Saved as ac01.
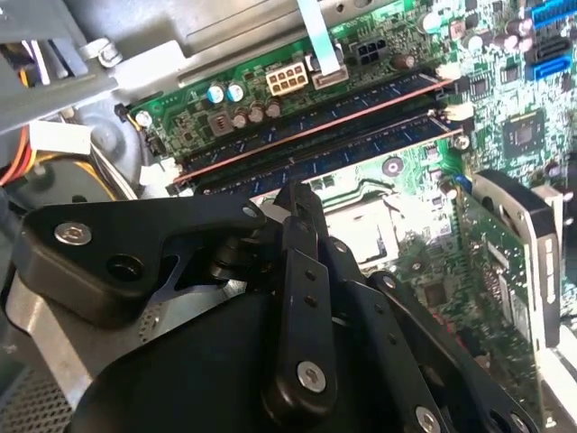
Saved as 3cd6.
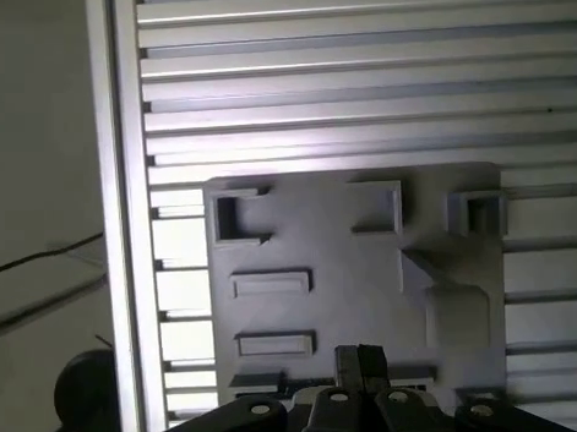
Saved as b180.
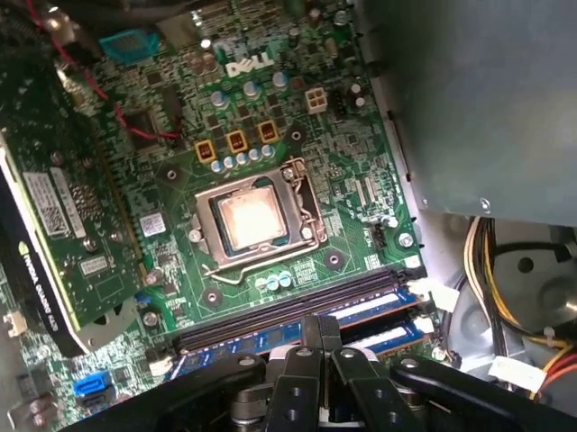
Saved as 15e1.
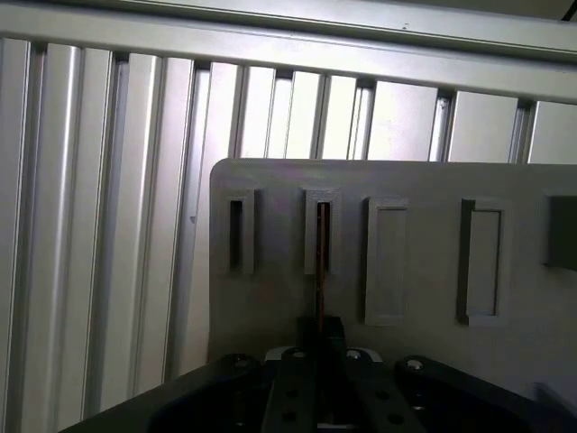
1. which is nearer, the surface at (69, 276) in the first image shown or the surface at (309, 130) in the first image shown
The surface at (69, 276) in the first image shown is closer to the camera.
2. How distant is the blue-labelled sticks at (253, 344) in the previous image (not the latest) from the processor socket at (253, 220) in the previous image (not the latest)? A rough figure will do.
It comes to 3 inches.
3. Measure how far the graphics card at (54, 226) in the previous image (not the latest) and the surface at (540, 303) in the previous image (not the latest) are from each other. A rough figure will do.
They're about 11 inches apart.
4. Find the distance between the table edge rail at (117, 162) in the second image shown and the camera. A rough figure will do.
Depth: 15 inches.
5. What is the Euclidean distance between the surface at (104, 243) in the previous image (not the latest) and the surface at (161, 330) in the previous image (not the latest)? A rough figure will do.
I'd say 3 inches.
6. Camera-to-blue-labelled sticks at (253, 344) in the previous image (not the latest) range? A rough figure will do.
Around 8 inches.
